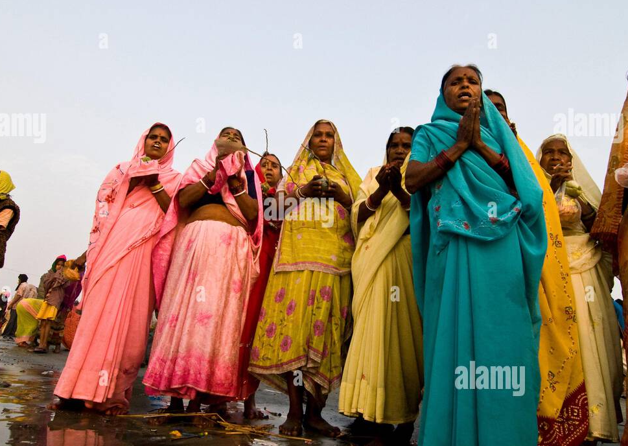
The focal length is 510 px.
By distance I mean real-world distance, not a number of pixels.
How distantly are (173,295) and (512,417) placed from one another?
2.89 m

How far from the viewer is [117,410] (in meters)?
4.21

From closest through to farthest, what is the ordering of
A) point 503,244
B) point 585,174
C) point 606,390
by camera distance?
point 503,244
point 606,390
point 585,174

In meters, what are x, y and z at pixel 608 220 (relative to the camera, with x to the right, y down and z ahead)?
(2.03, -0.01, 3.61)

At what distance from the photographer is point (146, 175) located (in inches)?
186

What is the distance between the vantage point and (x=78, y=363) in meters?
4.17

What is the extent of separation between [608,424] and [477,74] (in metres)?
2.48

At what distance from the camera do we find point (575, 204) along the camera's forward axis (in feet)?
13.4

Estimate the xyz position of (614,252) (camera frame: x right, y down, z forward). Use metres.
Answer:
(2.13, 0.21, 3.70)

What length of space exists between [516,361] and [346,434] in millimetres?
1874

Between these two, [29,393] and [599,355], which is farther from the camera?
[29,393]

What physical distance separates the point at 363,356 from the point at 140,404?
8.16 feet

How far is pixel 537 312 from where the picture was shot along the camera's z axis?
292 centimetres

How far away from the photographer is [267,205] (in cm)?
515

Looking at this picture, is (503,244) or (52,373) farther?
(52,373)

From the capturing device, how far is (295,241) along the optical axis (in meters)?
4.37

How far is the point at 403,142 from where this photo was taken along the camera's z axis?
444 centimetres

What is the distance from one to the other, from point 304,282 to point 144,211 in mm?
1719

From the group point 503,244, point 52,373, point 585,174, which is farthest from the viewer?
point 52,373

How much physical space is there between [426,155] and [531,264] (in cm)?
93

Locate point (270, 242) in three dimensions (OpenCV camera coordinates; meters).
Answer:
(-0.43, 0.20, 5.02)

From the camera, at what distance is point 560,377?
10.2 feet
